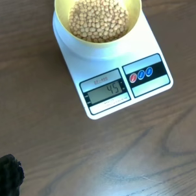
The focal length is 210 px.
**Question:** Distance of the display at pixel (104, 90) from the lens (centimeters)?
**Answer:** ~33.0 centimeters

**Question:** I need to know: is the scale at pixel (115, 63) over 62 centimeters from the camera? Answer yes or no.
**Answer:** no

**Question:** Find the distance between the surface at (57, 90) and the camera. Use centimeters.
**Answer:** ~35.1 centimeters

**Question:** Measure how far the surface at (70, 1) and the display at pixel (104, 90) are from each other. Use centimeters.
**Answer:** ~14.3 centimeters

